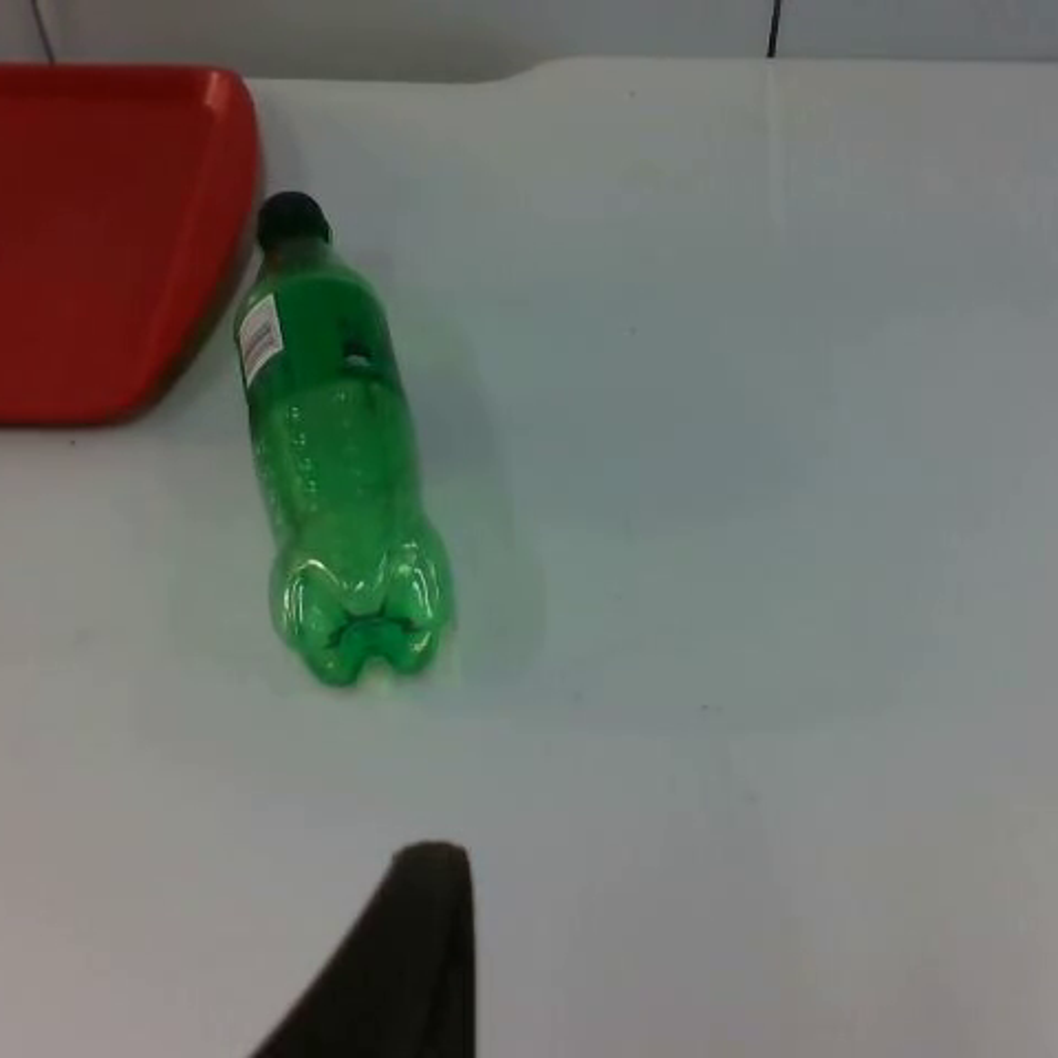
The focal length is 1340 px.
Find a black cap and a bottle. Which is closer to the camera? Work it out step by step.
Black cap: at (292, 214), depth ≈ 58.0 cm
Bottle: at (360, 583), depth ≈ 44.7 cm
Depths: 44.7 < 58.0
Closer: bottle
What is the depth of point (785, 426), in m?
0.555
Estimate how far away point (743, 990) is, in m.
0.403
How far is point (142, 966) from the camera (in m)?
0.411
